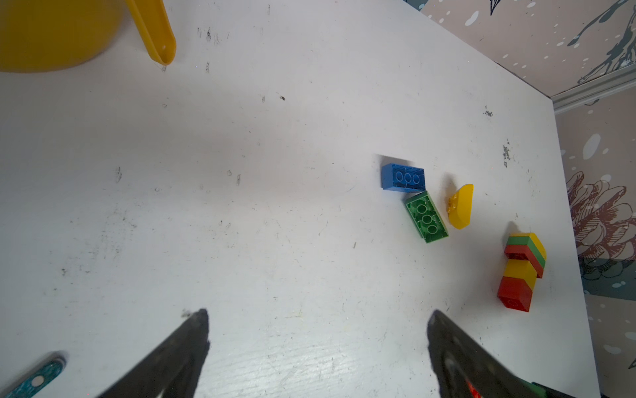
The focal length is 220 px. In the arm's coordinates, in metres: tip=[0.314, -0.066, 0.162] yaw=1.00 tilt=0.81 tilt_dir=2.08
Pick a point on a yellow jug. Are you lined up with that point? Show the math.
Yellow jug: pixel (54, 33)
Going straight down, the gripper lands at: (250, 279)
Error right in the picture ≈ -0.153 m
Error up in the picture ≈ 0.164 m
Picture right, in the arm's axes = (cos(yaw), sin(yaw)) = (cos(1.00), sin(1.00)) = (0.540, 0.841)
Picture up, in the arm's axes = (-sin(yaw), cos(yaw)) = (-0.841, 0.540)
Move = error right × picture right + error up × picture up = -0.153 × (0.540, 0.841) + 0.164 × (-0.841, 0.540) = (-0.221, -0.040) m
Target = tip + move = (0.314, -0.066) + (-0.221, -0.040) = (0.093, -0.106) m
Length of the move = √((-0.221)² + (-0.040)²) = 0.225 m
Lined up (within 0.02 m)? 0.225 ≥ 0.02, so no
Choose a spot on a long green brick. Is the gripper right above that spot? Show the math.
Long green brick: pixel (420, 206)
Going straight down, the gripper lands at: (250, 279)
Error right in the picture ≈ 0.229 m
Error up in the picture ≈ 0.083 m
Picture right, in the arm's axes = (cos(yaw), sin(yaw)) = (cos(1.00), sin(1.00)) = (0.540, 0.841)
Picture up, in the arm's axes = (-sin(yaw), cos(yaw)) = (-0.841, 0.540)
Move = error right × picture right + error up × picture up = 0.229 × (0.540, 0.841) + 0.083 × (-0.841, 0.540) = (0.054, 0.237) m
Target = tip + move = (0.314, -0.066) + (0.054, 0.237) = (0.368, 0.171) m
Length of the move = √(0.054² + 0.237²) = 0.243 m
Lined up (within 0.02 m)? 0.243 ≥ 0.02, so no
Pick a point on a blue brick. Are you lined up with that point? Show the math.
Blue brick: pixel (402, 178)
Going straight down, the gripper lands at: (250, 279)
Error right in the picture ≈ 0.192 m
Error up in the picture ≈ 0.115 m
Picture right, in the arm's axes = (cos(yaw), sin(yaw)) = (cos(1.00), sin(1.00)) = (0.540, 0.841)
Picture up, in the arm's axes = (-sin(yaw), cos(yaw)) = (-0.841, 0.540)
Move = error right × picture right + error up × picture up = 0.192 × (0.540, 0.841) + 0.115 × (-0.841, 0.540) = (0.007, 0.224) m
Target = tip + move = (0.314, -0.066) + (0.007, 0.224) = (0.321, 0.158) m
Length of the move = √(0.007² + 0.224²) = 0.224 m
Lined up (within 0.02 m)? 0.224 ≥ 0.02, so no
